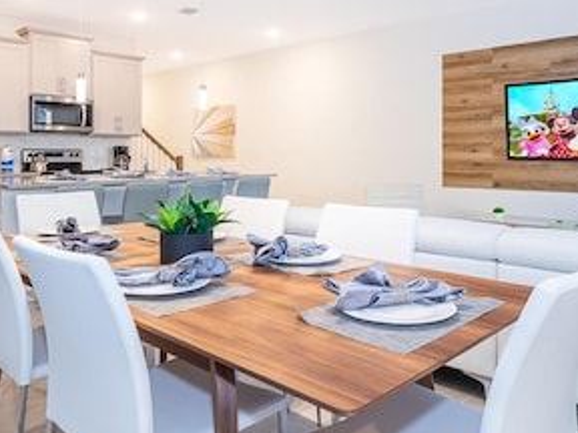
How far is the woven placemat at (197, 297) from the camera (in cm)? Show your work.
Endpoints: (131, 308), (253, 291)
Physical span ≈ 33.9 cm
Span in the image = sqrt((253 - 131)^2 + (308 - 291)^2) = 123 px
Focal length ≈ 530 px
Depth = focal length * physical span / span in the image = 530 * 33.9 / 123 = 146.1 cm
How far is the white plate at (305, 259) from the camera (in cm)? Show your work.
Endpoints: (273, 262), (342, 253)
Physical span ≈ 24.9 cm
Span in the image = sqrt((342 - 273)^2 + (262 - 253)^2) = 70 px
Depth = focal length * physical span / span in the image = 530 * 24.9 / 70 = 188.5 cm
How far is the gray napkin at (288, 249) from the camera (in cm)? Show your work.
Endpoints: (252, 247), (329, 250)
Physical span ≈ 28.2 cm
Span in the image = sqrt((329 - 252)^2 + (250 - 247)^2) = 77 px
Depth = focal length * physical span / span in the image = 530 * 28.2 / 77 = 194.1 cm
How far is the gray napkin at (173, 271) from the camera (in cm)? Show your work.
Endpoints: (120, 285), (227, 261)
Physical span ≈ 33.0 cm
Span in the image = sqrt((227 - 120)^2 + (285 - 261)^2) = 110 px
Depth = focal length * physical span / span in the image = 530 * 33.0 / 110 = 159.0 cm
